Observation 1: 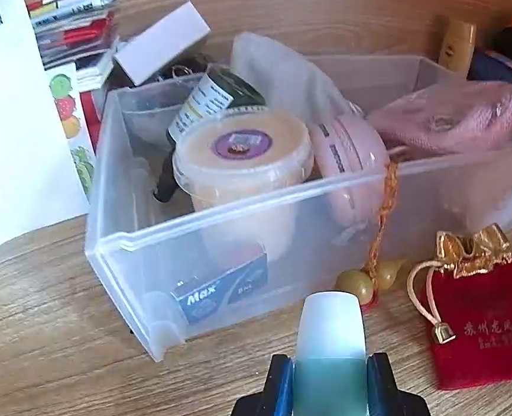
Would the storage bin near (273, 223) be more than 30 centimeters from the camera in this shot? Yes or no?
No.
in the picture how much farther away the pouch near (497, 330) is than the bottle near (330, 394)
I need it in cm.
4.5
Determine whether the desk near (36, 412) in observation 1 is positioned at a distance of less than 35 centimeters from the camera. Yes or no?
Yes.
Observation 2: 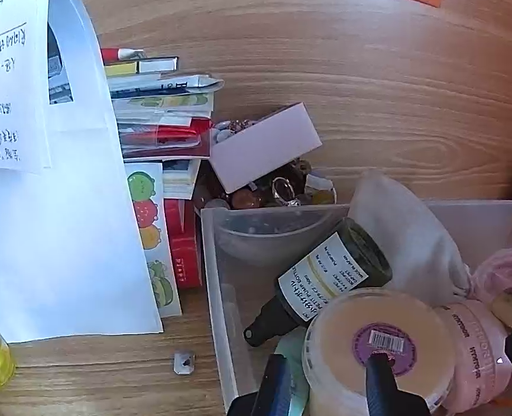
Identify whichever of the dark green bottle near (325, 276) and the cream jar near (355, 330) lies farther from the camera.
dark green bottle
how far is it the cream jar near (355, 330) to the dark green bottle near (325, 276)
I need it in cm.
3.2
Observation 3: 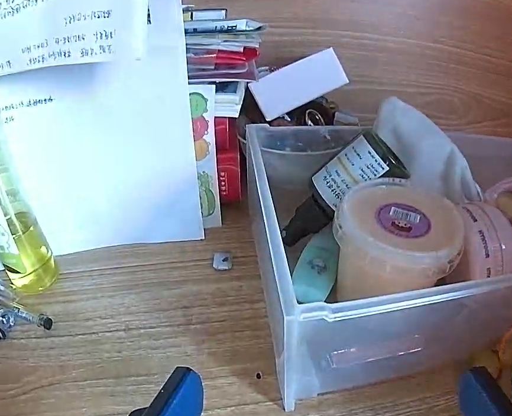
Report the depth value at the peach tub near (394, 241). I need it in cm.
15.8
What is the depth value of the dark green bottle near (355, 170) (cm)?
20.3
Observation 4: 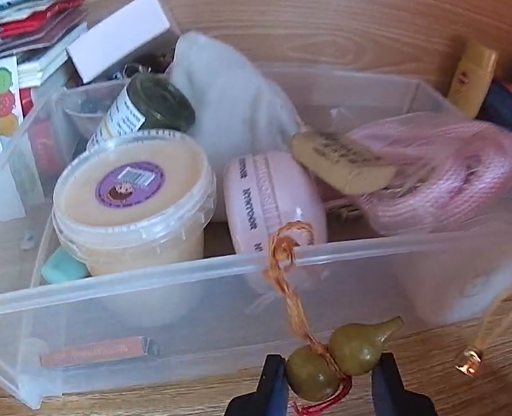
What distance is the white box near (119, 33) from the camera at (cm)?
22.1
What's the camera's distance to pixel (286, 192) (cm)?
13.9
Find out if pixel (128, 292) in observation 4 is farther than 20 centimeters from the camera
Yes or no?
No.
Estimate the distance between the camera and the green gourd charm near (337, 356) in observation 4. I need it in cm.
9.9
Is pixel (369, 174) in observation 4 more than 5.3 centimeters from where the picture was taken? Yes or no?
Yes.
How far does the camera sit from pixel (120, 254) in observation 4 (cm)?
11.6
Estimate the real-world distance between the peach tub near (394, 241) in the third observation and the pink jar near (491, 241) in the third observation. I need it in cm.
6.2
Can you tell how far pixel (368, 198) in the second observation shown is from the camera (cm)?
19.6
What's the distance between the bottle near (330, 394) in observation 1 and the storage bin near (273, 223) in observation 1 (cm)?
6.5
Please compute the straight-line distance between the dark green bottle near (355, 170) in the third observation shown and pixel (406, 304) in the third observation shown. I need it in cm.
10.1
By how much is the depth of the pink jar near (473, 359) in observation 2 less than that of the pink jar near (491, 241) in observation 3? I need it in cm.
2.9
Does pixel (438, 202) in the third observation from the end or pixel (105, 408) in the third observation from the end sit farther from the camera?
pixel (438, 202) in the third observation from the end
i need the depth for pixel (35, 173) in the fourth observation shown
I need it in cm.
20.2
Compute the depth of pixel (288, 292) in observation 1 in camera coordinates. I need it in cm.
17.1
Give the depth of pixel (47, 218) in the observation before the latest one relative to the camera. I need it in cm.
24.6
